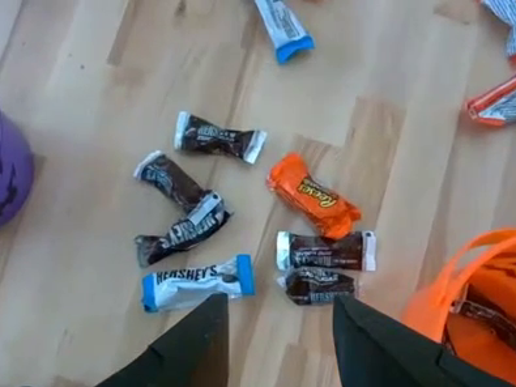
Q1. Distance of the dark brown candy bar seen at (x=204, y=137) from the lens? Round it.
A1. I'd say 35 cm.

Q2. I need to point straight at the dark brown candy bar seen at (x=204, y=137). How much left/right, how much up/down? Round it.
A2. The offset is 4 cm left and 2 cm up.

